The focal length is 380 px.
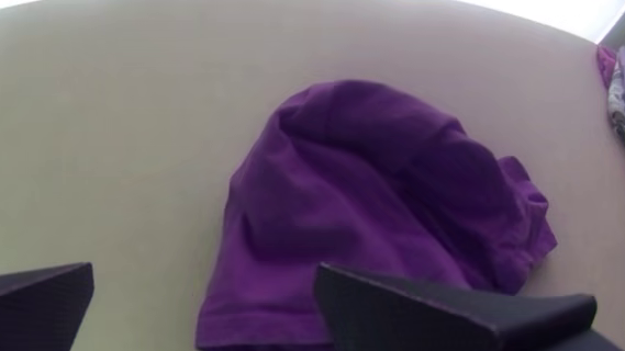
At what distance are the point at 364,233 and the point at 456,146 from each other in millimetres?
96

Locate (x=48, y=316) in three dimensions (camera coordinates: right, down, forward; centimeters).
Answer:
(-5.7, 3.3, 6.6)

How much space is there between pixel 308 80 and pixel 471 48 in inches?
10.13

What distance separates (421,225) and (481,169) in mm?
62

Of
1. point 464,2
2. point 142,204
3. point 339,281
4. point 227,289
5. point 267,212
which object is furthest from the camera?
point 464,2

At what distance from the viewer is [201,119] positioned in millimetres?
332

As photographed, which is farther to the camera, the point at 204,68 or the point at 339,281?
the point at 204,68

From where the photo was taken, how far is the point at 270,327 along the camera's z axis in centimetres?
18.3

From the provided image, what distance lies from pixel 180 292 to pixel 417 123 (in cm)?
21.3

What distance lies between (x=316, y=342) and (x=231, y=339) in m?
0.045

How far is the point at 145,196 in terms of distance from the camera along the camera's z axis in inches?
11.47

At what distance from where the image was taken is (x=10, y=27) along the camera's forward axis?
33.1 cm

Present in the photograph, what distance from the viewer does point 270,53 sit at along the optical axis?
383 millimetres

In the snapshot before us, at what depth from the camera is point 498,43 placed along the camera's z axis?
493 mm

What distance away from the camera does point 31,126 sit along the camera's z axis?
0.289 metres

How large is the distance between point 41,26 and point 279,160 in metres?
0.356

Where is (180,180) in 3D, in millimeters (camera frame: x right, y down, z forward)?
(-110, 4, 304)

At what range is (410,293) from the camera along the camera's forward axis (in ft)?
0.242

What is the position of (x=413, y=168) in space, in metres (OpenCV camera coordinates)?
(0.071, -0.005, 0.257)

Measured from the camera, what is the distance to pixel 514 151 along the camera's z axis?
1.345 ft

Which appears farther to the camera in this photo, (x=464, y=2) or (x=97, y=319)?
(x=464, y=2)

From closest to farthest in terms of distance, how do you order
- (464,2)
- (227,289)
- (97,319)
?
(227,289) → (97,319) → (464,2)

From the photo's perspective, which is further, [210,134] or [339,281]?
[210,134]
